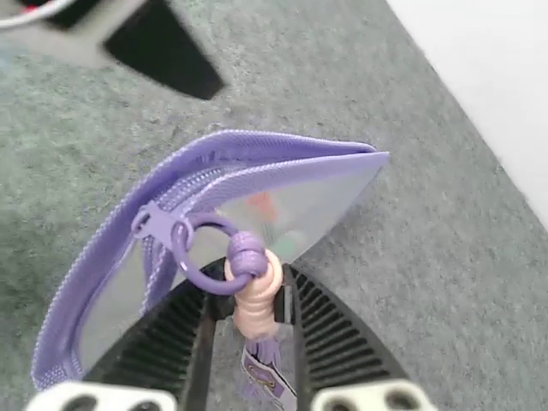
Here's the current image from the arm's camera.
<question>At what distance from the camera does the pink bead at pixel (254, 294) appear?</question>
<answer>roughly 114 mm</answer>
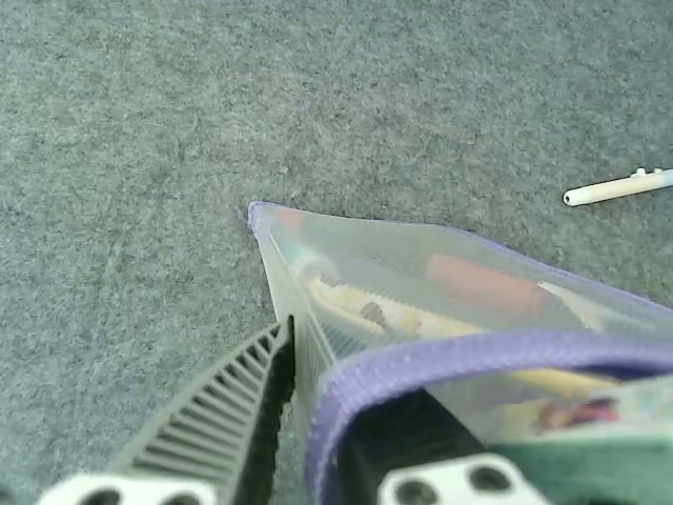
<question>At what distance from the camera does point (264, 247) appear?</question>
<answer>roughly 275 mm</answer>
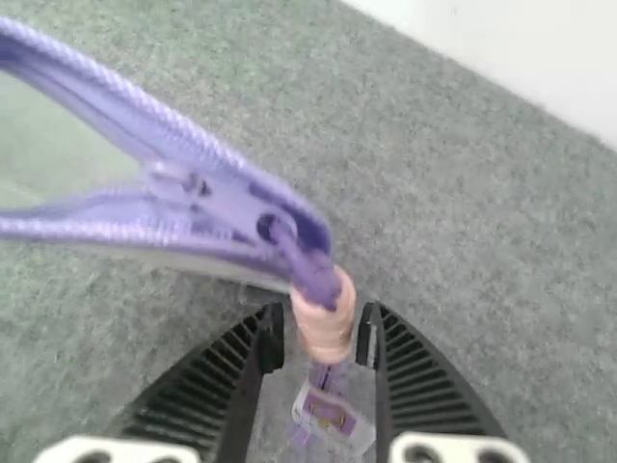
<question>At what distance from the camera does the slider at pixel (272, 229) appear?</question>
<answer>roughly 117 mm</answer>
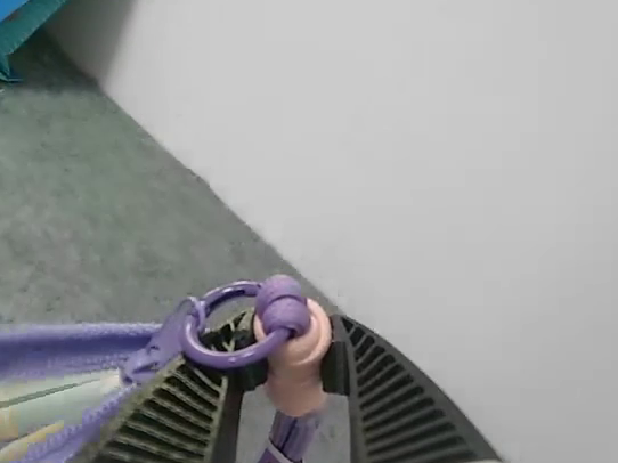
<question>At what distance from the camera does the white wall at pixel (468, 122) appear?</question>
<answer>roughly 415 mm</answer>
